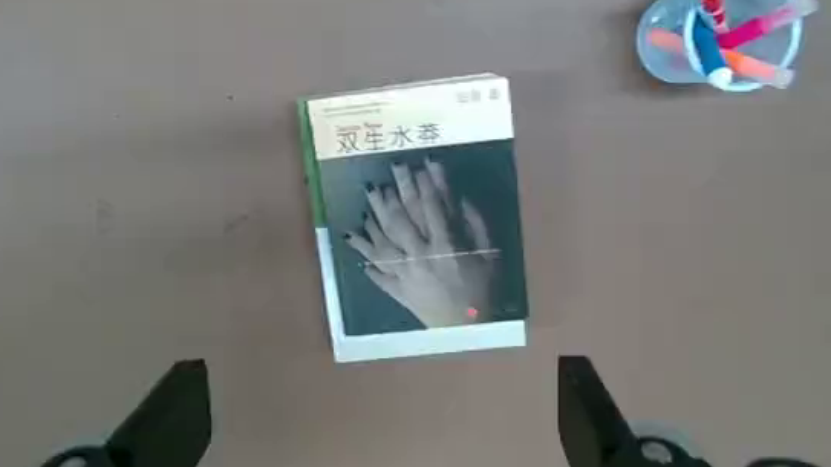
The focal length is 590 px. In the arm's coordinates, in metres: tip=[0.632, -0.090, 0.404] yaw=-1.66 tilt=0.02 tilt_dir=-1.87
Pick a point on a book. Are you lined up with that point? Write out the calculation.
Book: pixel (407, 161)
Where the gripper would land: (402, 168)
Error right in the picture ~ 0.004 m
Error up in the picture ~ 0.005 m
Picture right, in the arm's axes = (cos(yaw), sin(yaw)) = (cos(-1.66), sin(-1.66)) = (-0.089, -0.996)
Picture up, in the arm's axes = (-sin(yaw), cos(yaw)) = (0.996, -0.089)
Move = error right * picture right + error up * picture up = 0.004 * (-0.089, -0.996) + 0.005 * (0.996, -0.089) = (0.005, -0.004) m
New position = tip + move = (0.632, -0.090) + (0.005, -0.004) = (0.637, -0.094) m
Distance to move = sqrt(0.005**2 + (-0.004)**2) = 0.006 m
Lined up (within 0.02 m)? 0.006 < 0.02, so yes
